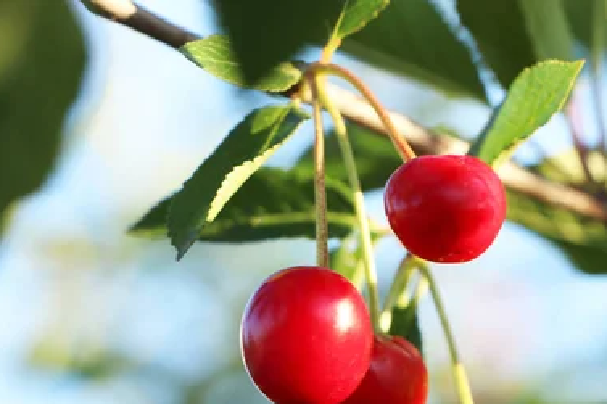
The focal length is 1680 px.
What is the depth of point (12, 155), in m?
0.162
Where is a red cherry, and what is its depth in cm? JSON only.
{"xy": [306, 338], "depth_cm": 21.9}
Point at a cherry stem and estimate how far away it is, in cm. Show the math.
Position in the image: (358, 205)
Opposite edges: (316, 76), (377, 330)
Apparent size = √((377 - 316)² + (330 - 76)²) = 261 px
Physical size ≈ 3.7 cm
Depth = focal length × physical size / apparent size = 1680 × 3.7 / 261 = 23.8 cm
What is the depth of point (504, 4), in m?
0.272
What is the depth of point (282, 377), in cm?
21.9
